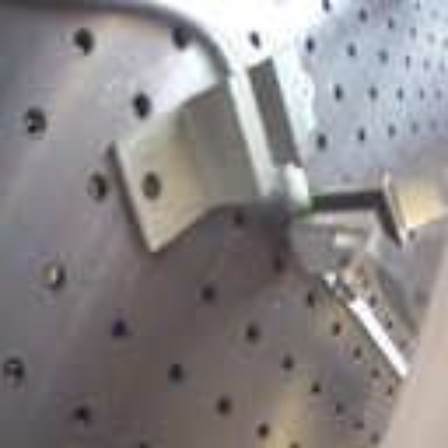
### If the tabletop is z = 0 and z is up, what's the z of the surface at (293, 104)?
Its height is 28 millimeters.

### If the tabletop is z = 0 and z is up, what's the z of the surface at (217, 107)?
Its height is 20 millimeters.

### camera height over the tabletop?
It's 107 millimeters up.

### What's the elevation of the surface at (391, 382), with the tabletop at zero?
It's 0 millimeters up.

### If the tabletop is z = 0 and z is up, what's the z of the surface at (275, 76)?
Its height is 27 millimeters.

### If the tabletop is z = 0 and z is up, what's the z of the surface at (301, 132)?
Its height is 28 millimeters.

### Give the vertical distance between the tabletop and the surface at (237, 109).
Its height is 28 millimeters.

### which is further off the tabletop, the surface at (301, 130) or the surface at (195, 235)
The surface at (301, 130) is higher.

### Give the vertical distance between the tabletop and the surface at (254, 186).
It's 26 millimeters up.

